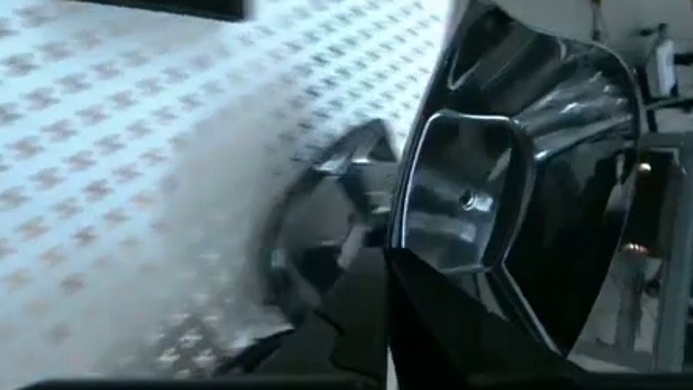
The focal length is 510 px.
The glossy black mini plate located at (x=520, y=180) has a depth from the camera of 5.6 inches.
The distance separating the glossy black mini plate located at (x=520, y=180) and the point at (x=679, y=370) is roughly 114.4 inches.
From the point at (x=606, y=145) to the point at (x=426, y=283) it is 3.6 inches.
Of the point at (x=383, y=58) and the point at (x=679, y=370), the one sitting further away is the point at (x=679, y=370).
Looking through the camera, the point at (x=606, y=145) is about 5.7 inches away.
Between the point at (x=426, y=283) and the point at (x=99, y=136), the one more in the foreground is the point at (x=426, y=283).
